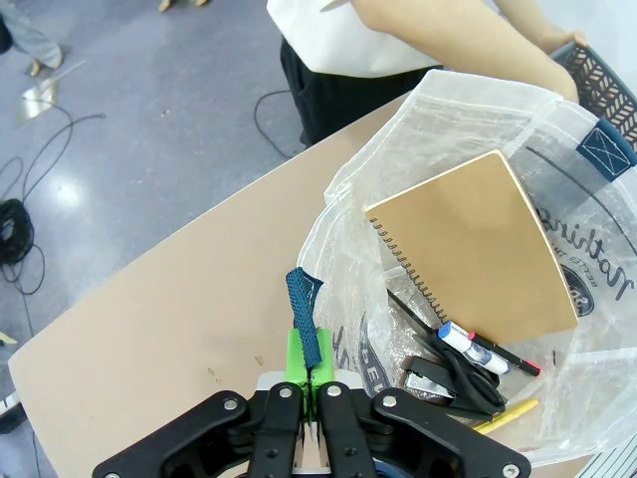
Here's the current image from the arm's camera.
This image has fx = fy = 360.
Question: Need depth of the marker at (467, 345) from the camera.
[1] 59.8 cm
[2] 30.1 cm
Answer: 2

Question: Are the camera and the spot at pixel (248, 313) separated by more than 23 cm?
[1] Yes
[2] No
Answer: 1

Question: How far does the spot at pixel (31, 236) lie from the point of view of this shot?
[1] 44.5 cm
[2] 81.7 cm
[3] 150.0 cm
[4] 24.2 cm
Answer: 3

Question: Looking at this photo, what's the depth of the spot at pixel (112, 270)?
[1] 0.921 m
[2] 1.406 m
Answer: 2

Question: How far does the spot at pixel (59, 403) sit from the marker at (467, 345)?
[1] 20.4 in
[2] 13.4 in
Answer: 1

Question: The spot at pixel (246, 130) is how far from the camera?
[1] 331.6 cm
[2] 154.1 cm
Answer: 2

